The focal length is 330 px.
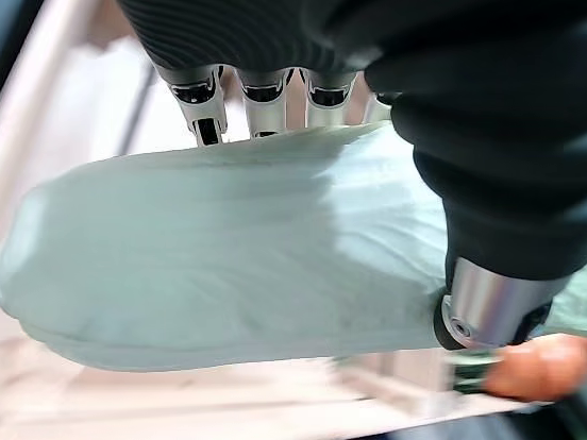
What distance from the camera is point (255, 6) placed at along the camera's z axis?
0.213 feet

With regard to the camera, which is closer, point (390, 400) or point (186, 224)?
point (186, 224)

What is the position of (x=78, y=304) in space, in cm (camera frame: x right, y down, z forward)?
(-6.6, 2.6, 10.3)

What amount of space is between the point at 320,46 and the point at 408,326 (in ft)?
0.266

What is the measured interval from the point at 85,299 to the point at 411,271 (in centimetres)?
10.0

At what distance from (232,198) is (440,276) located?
69 millimetres

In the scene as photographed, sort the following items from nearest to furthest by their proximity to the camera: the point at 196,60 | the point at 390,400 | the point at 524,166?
the point at 524,166 < the point at 196,60 < the point at 390,400

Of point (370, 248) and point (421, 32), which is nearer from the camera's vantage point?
point (421, 32)

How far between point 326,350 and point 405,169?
6.3cm

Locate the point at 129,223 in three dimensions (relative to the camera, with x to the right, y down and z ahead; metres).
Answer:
(-0.053, 0.002, 0.109)

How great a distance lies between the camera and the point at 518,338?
0.276 ft

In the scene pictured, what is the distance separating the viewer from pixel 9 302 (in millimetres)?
105

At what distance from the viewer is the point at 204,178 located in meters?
0.113

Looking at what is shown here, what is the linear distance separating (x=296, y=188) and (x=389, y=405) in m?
0.379

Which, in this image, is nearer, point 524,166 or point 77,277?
point 524,166

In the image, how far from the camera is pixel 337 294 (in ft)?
0.333

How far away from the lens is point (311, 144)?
11.4 cm

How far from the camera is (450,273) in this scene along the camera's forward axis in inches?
3.20

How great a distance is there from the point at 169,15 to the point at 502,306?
0.309 feet

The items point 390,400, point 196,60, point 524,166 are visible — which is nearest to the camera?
point 524,166

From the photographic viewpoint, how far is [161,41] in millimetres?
81

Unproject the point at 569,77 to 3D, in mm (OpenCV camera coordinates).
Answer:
(34, -17, 42)

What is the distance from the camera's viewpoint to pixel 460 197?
0.060 metres
